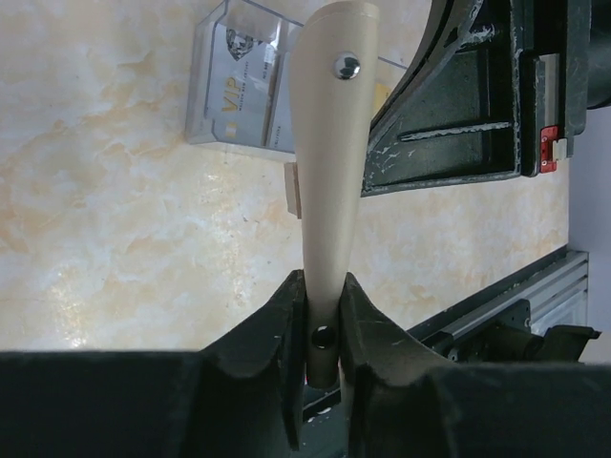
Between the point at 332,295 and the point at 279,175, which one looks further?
the point at 279,175

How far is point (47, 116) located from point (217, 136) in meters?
0.11

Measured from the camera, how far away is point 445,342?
522 millimetres

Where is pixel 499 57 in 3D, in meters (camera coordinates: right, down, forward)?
(0.083, -0.073, 0.172)

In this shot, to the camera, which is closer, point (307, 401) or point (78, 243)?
point (78, 243)

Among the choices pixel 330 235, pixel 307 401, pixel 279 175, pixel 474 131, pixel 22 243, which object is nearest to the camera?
pixel 330 235

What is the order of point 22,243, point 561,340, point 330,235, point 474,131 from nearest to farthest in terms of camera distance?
point 330,235 < point 474,131 < point 22,243 < point 561,340

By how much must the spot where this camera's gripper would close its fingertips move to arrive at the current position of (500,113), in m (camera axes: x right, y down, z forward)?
(0.082, -0.071, 0.031)

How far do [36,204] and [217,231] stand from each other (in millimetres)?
126

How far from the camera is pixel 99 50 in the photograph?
28.2 cm

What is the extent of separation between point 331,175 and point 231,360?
0.183 feet

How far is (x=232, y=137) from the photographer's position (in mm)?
324

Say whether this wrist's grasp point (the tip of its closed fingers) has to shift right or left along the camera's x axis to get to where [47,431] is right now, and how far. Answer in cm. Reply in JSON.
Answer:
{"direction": "left", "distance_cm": 2.4}

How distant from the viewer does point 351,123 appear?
0.11m

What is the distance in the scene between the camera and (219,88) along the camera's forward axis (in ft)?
1.03

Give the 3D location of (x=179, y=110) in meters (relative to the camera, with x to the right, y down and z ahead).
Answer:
(-0.096, -0.090, 0.315)

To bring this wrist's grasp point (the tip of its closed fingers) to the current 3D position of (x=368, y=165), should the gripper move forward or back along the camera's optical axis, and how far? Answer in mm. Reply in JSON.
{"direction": "forward", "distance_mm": 38}

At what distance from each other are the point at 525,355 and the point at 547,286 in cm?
21.1

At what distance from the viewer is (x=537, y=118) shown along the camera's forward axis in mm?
167

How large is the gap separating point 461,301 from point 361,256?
197mm

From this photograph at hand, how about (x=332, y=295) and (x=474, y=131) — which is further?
(x=474, y=131)

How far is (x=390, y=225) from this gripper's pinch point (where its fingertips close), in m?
0.32

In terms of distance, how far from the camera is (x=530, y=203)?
2.004 feet

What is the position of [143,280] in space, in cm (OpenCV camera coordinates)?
(-12.2, 3.9, 31.5)

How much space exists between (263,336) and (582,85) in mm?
166

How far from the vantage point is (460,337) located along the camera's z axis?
0.54 meters

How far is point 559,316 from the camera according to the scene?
2.308ft
